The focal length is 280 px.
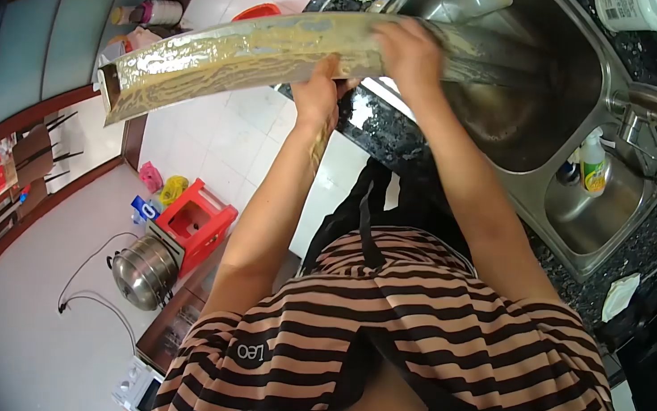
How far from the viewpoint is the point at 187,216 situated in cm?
177.5

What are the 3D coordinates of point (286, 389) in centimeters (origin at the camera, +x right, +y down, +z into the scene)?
(-3.4, 12.6, 15.7)

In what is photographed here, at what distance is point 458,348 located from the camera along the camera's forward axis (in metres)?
0.157

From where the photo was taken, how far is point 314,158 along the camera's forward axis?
0.364m

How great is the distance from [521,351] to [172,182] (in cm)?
193.2

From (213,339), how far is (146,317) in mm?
1314

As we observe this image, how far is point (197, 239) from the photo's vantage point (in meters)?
1.373

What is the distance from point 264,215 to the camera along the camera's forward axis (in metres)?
0.339

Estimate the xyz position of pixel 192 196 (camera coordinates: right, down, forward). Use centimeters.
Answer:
(-83.4, -6.0, 152.6)

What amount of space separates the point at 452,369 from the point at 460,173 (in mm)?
258

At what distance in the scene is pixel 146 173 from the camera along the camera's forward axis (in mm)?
1773

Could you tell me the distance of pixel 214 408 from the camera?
0.147 m

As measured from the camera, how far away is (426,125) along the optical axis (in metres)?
0.353

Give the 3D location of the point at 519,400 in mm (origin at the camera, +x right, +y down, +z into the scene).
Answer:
(118, 127, 110)

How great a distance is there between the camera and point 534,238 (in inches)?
17.38
